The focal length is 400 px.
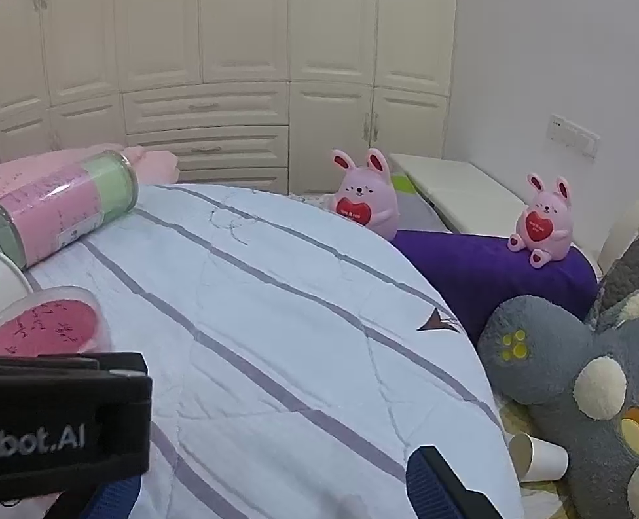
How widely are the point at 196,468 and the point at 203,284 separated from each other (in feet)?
0.460

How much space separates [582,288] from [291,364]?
26.52 inches

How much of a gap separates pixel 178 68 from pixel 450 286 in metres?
1.629

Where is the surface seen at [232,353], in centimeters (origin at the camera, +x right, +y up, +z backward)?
(-4.5, -4.8, -20.3)

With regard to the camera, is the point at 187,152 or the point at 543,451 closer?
the point at 543,451

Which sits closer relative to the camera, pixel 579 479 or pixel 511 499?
pixel 511 499

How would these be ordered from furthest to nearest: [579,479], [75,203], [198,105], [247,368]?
[198,105]
[579,479]
[75,203]
[247,368]

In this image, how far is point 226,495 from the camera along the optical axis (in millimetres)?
130

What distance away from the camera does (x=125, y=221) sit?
0.347m

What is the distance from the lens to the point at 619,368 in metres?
0.444

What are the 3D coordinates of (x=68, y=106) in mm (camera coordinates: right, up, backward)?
(-1179, 831, -1625)

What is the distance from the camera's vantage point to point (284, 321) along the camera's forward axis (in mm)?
229

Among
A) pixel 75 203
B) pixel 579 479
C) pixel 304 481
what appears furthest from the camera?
pixel 579 479

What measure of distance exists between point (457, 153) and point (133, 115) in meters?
1.531

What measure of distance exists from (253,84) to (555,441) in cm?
178.0

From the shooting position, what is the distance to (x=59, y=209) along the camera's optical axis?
10.96 inches

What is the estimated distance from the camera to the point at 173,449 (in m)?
0.147

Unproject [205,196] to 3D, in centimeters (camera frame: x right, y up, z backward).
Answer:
(-11.3, 6.8, -40.1)

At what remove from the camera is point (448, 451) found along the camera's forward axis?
0.517 ft

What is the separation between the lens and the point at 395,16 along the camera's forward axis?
5.413 ft

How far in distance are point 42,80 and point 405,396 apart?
2167mm

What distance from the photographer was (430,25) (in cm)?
167.9

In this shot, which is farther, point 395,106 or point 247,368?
point 395,106
